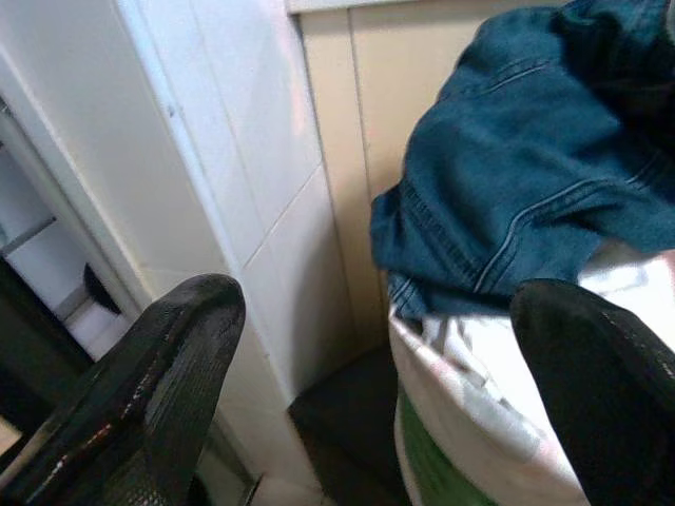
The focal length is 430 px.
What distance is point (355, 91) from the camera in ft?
1.620

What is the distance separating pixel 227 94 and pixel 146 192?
0.114 metres

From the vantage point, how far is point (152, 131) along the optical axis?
0.338 m

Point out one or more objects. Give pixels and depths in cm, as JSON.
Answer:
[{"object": "jeans", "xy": [526, 179], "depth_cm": 25.4}]

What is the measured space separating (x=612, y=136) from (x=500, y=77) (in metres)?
0.079

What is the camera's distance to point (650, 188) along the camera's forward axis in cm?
25.0

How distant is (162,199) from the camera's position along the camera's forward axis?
38.7cm

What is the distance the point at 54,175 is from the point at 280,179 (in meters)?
0.214

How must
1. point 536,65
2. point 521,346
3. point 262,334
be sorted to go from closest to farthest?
point 521,346 < point 536,65 < point 262,334

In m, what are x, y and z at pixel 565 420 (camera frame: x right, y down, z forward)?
(0.044, 0.033, 0.084)

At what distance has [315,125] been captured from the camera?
21.06 inches

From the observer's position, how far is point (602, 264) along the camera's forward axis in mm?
252

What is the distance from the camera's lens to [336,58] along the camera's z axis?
0.472 meters

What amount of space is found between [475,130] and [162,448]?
0.264 metres

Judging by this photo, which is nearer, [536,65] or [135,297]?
[536,65]

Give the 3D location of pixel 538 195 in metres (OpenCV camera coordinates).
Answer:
(0.116, -0.033, 0.250)

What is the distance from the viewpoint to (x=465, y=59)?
0.316 metres

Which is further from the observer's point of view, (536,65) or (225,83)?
(225,83)
